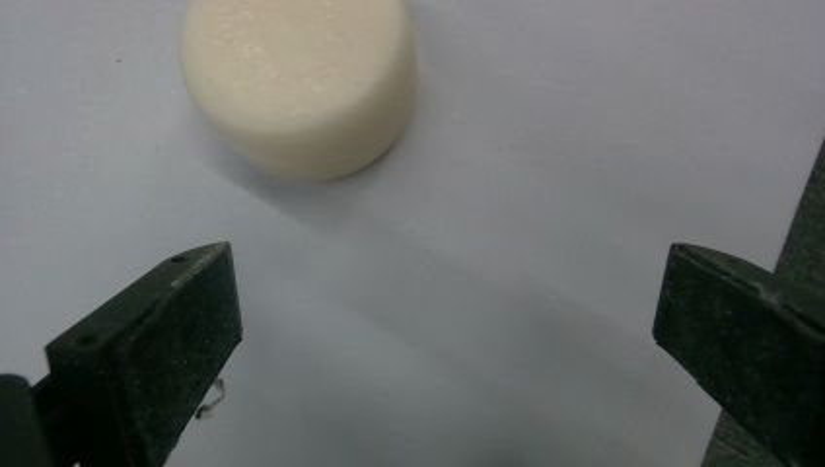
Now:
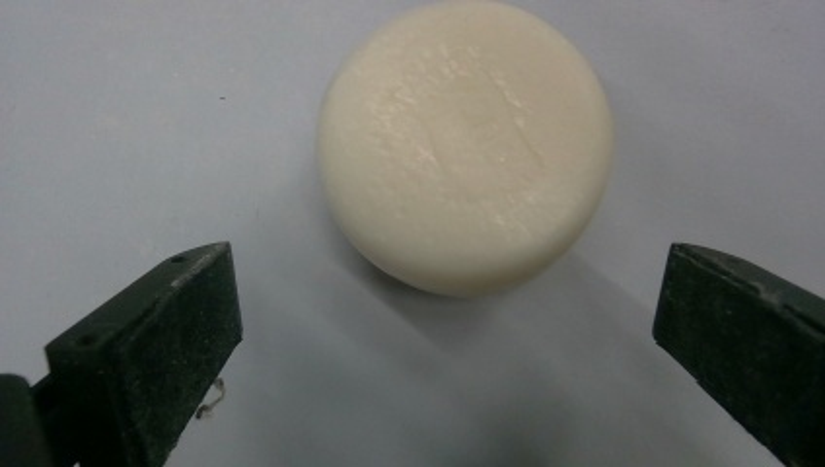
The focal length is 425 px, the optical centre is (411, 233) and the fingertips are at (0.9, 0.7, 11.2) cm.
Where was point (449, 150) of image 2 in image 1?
[277, 44]
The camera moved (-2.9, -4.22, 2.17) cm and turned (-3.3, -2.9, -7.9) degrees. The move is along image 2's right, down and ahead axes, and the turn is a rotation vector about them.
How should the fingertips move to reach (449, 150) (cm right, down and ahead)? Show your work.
Same point in image 1: (277, 44)
Lens distortion: small
With the camera's turn undone = (277, 44) rotated by (3.3, 2.9, 7.9) degrees = (326, 1)
Shift in y = 1 - 150 = -149 px
Pixels from centre = 1 - 233 = -232 px
Depth = (focal length * move down - pixels from centre * move ahead) / shift = (425 * (-4.22) - (-232) * 2.17) / (-149) = (-1793.5 - (-503.44)) / (-149) = -1290.06 / (-149) = 8.7 cm
Right of the camera = (x - centre x) * depth / focal length = (449 - 411) * 8.7 / 425 = 0.8 cm
Down from the camera = (y - centre y) * depth / focal length = (150 - 233) * 8.7 / 425 = -1.7 cm
Offset = (right, down, depth) - fingertips = (0.8, -1.7, 8.7) - (0.9, 0.7, 11.2) = (-0.1, -2.4, -2.5) cm
Between the fingers? no
